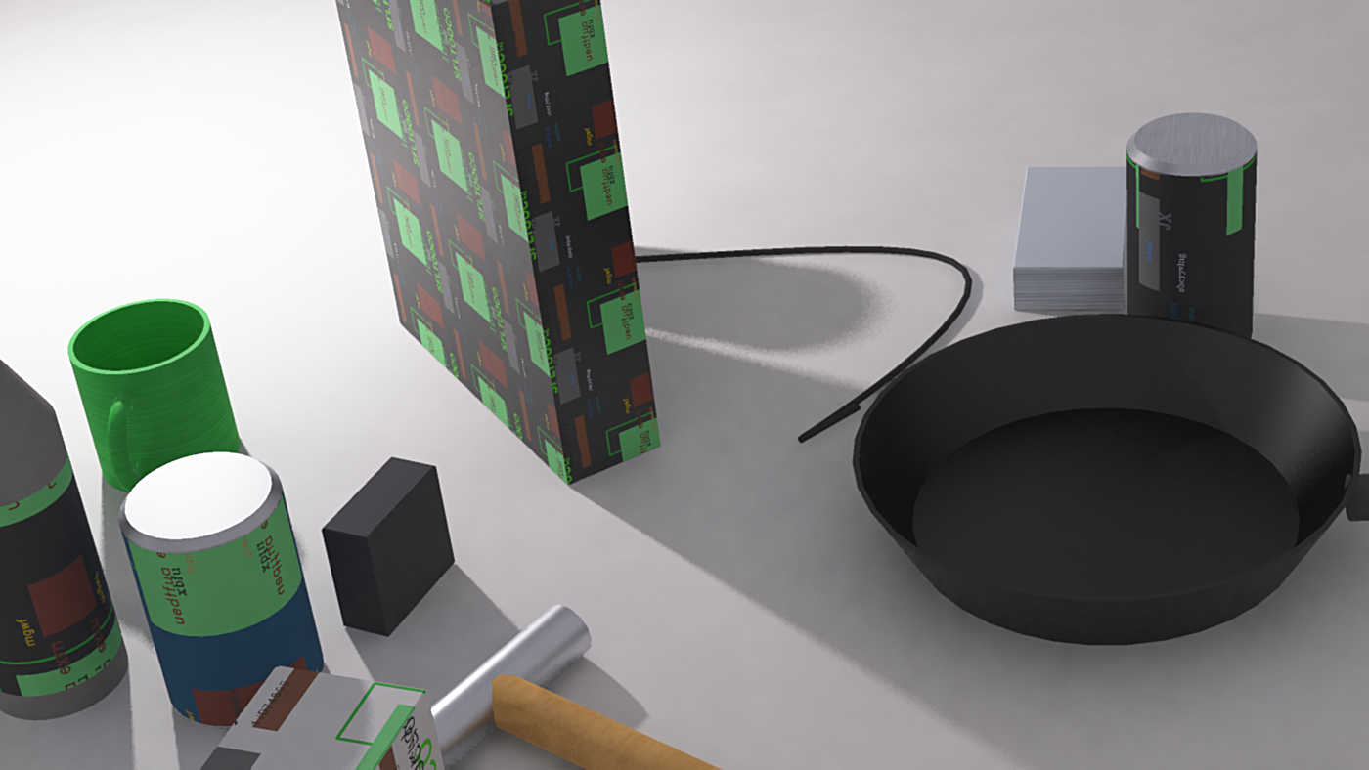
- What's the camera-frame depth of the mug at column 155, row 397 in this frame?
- ~1.25 m.
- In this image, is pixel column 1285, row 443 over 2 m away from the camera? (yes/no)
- No.
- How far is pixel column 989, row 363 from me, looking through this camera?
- ~1.25 m.
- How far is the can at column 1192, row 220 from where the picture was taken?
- ~1.23 m.
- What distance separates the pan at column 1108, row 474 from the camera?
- ~1.20 m.
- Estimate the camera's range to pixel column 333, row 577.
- ~1.15 m.
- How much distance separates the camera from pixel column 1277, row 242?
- ~1.38 m.
